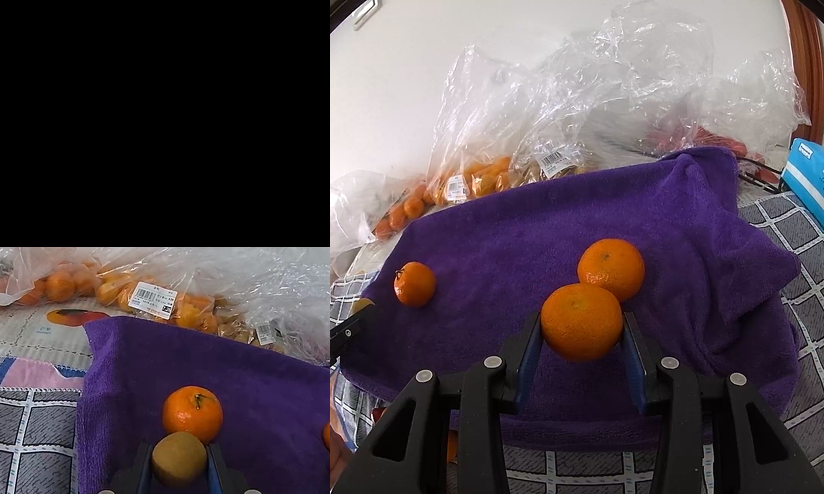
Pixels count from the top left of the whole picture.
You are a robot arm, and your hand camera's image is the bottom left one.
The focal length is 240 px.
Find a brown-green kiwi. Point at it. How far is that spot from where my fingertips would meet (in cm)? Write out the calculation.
Where the fingertips would meet: at (177, 453), depth ≈ 13.1 cm
Brown-green kiwi: at (178, 458), depth ≈ 10.5 cm
Forward = object depth - fingertip depth = 10.5 - 13.1 = -2.6 cm
Right of the fingertips ≈ 0.0 cm
Down from the fingertips ≈ -0.4 cm
Total distance = √(forward² + right² + down²) = √((-2.6)² + 0.0² + (-0.4)²) = 2.6 cm
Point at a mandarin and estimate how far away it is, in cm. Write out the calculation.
Position in the image: (192, 413)
Opposite edges: (164, 404), (222, 421)
Span in pixels = √((222 - 164)² + (421 - 404)²) = 60 px
Actual span ≈ 4.1 cm
Depth = focal length · actual span / span in pixels = 240 · 4.1 / 60 = 16.4 cm
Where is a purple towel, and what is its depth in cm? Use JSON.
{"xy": [260, 392], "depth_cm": 25.0}
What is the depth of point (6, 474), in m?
0.111
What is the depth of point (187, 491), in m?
0.144
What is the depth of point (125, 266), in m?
0.269
